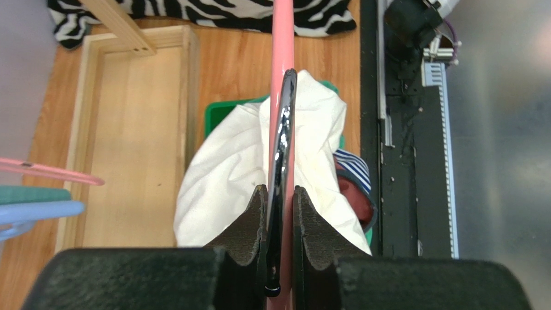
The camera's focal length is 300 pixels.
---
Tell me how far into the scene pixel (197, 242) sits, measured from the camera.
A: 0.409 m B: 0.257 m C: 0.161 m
A
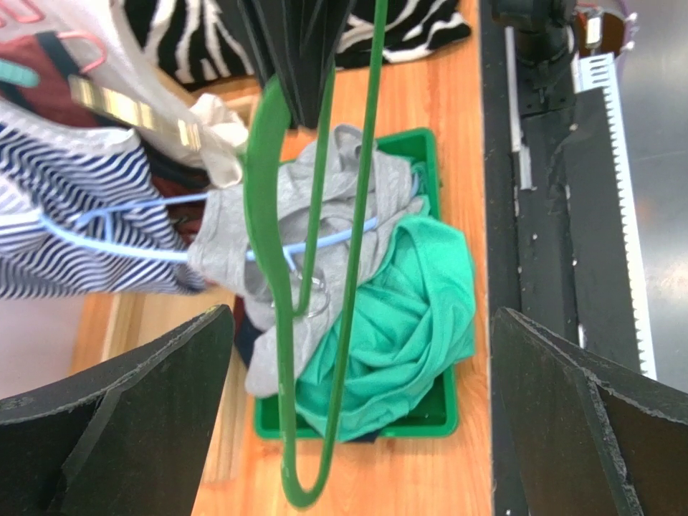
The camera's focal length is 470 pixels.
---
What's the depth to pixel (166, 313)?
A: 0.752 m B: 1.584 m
A
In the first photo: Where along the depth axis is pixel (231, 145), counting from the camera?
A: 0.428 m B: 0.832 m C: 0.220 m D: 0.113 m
A
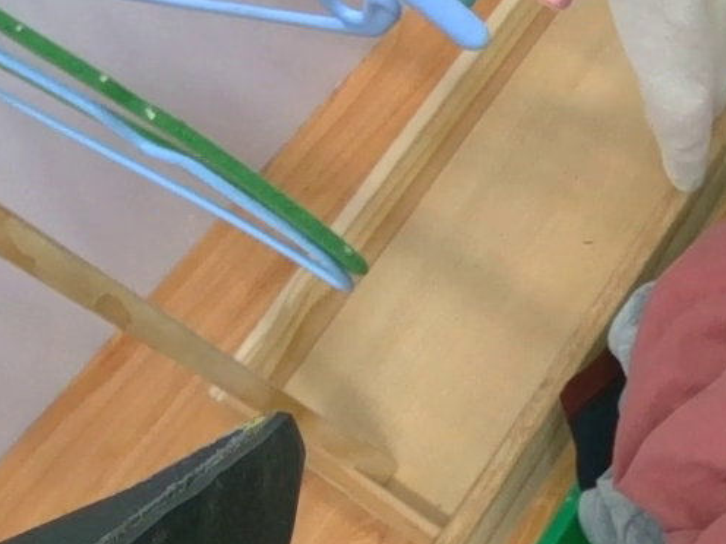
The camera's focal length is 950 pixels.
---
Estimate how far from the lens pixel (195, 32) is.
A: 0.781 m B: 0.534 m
A
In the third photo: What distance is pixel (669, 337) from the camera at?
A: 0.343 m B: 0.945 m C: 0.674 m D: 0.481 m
D
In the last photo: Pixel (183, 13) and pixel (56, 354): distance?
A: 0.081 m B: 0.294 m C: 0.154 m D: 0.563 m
B
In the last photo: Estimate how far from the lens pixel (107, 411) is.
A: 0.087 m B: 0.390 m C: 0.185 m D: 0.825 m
D
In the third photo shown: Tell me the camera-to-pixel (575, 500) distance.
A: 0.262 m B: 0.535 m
B
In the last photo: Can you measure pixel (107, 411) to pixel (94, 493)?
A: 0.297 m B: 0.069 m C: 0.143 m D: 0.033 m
B
